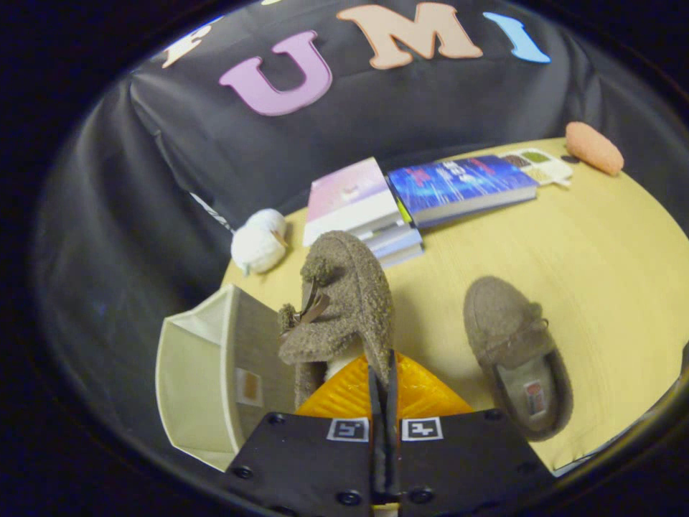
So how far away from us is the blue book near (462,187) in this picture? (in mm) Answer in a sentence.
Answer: It's roughly 369 millimetres from the lens.
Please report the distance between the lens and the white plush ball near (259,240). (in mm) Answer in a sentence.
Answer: The camera is 504 millimetres from the white plush ball near (259,240).
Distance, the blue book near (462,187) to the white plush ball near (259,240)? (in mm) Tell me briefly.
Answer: 434 millimetres
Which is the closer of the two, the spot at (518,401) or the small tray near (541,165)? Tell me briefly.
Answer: The spot at (518,401), I think.
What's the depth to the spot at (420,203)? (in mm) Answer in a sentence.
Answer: I'd say 369 millimetres.
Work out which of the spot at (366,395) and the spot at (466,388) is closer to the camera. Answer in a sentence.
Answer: The spot at (366,395) is the nearer one.
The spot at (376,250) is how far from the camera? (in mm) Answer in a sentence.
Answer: It's 396 millimetres away.
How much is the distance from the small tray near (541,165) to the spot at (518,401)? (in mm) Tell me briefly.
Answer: Somewhere around 577 millimetres.
